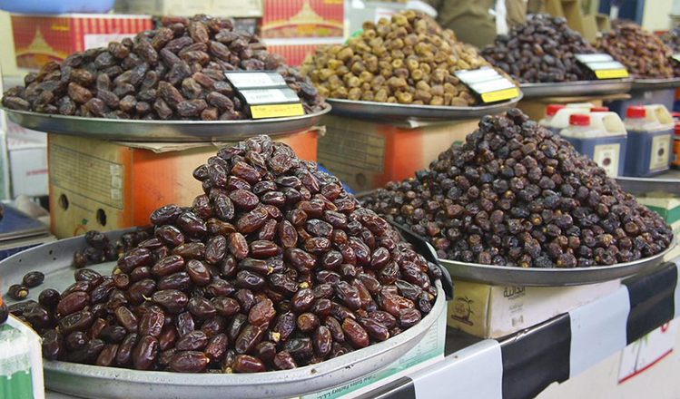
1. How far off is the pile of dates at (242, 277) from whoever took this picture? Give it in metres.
1.228m.
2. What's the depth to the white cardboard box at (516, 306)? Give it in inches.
63.4in.
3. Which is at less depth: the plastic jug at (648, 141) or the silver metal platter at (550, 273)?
The silver metal platter.
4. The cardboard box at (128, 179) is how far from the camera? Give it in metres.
1.570m.
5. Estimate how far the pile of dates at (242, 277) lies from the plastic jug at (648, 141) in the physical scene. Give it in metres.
1.259m.
